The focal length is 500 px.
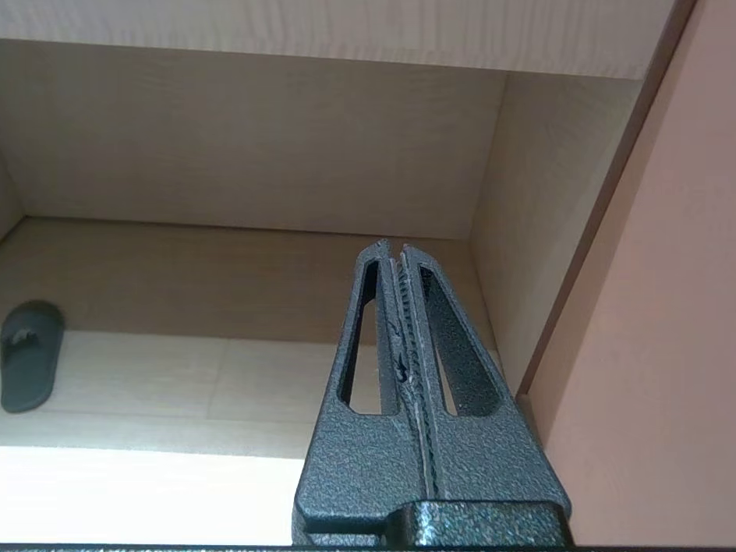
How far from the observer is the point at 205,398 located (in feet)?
2.99

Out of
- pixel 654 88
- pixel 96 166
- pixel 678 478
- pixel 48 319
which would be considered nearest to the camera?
pixel 678 478

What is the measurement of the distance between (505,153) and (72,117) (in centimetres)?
96.2

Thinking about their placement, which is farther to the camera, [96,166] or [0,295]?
[96,166]

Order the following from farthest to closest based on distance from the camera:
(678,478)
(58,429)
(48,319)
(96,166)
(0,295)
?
(96,166)
(0,295)
(48,319)
(58,429)
(678,478)

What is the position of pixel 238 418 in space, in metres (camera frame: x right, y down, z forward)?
(-0.228, 0.251, 0.884)

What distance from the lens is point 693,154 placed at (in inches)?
19.83

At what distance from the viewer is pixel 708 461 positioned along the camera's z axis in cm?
46.3

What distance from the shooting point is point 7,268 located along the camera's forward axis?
1.13 m

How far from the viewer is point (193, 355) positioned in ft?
3.23

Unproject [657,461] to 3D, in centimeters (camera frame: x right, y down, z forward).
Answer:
(30.5, 19.5, 53.3)

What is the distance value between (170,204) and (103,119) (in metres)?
0.24

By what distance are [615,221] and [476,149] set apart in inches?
23.02

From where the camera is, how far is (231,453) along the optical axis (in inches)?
32.82

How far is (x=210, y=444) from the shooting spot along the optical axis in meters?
0.84

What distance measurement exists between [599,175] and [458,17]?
27.7 cm

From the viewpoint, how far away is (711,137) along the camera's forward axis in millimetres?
480

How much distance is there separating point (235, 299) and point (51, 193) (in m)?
0.57

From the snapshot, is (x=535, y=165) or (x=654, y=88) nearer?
(x=654, y=88)

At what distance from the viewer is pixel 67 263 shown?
3.779 ft

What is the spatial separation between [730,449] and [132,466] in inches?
31.46

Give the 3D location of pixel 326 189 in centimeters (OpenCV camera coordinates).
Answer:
(-10.4, -21.1, 123.6)

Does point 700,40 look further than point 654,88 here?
No
